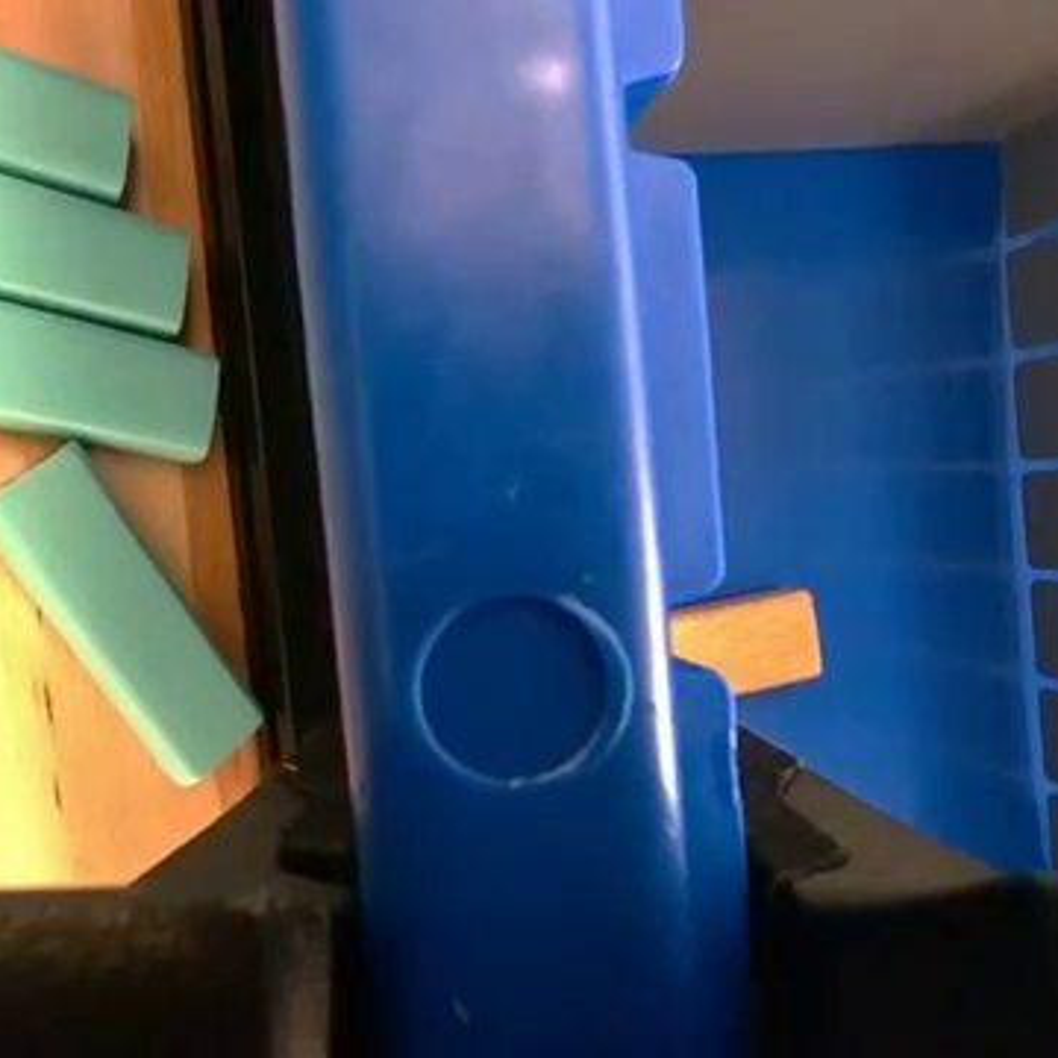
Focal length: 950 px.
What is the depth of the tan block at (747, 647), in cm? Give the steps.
Actual span ≈ 2.6 cm
Endpoints: (738, 597), (755, 692)
Span in the image = √((755 - 738)² + (692 - 597)²) = 97 px
Depth = focal length · actual span / span in the image = 950 · 2.6 / 97 = 25.5 cm
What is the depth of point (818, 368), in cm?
26.0
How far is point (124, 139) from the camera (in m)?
0.195
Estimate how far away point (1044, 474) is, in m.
0.270
